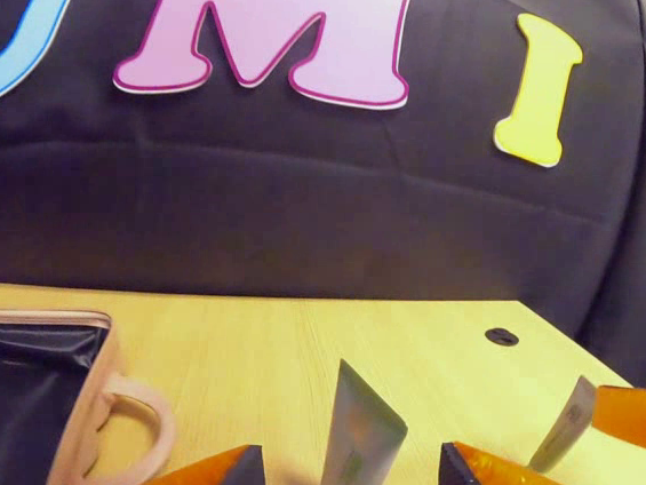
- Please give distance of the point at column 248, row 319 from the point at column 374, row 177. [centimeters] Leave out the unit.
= 27.1
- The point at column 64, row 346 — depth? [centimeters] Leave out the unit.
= 30.8
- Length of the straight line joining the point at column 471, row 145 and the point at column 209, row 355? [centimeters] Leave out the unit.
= 46.0
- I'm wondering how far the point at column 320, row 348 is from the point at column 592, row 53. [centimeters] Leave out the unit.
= 71.8
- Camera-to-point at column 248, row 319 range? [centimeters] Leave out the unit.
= 47.4
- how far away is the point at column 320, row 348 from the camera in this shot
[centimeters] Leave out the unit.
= 42.7
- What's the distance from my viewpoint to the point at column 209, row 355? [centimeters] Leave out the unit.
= 38.7
